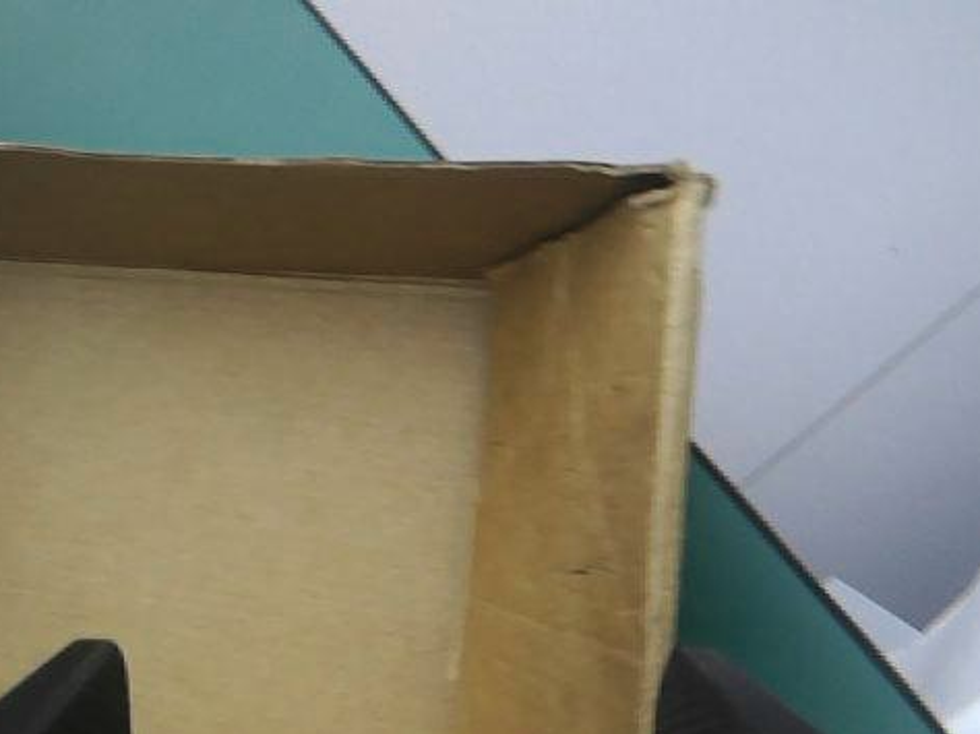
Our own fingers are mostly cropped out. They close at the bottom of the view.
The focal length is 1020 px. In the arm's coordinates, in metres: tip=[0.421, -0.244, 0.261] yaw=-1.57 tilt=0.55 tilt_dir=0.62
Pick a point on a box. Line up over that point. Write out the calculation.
Box: pixel (315, 433)
Where the gripper would land: (599, 609)
Error right in the picture ≈ -0.093 m
Error up in the picture ≈ 0.053 m
Picture right, in the arm's axes = (cos(yaw), sin(yaw)) = (cos(-1.57), sin(-1.57)) = (0.001, -1.000)
Picture up, in the arm's axes = (-sin(yaw), cos(yaw)) = (1.000, 0.001)
Move = error right × picture right + error up × picture up = -0.093 × (0.001, -1.000) + 0.053 × (1.000, 0.001) = (0.053, 0.093) m
Target = tip + move = (0.421, -0.244) + (0.053, 0.093) = (0.474, -0.151) m
Distance to move = √(0.053² + 0.093²) = 0.107 m
Already lined up (within 0.02 m)? 0.107 ≥ 0.02, so no
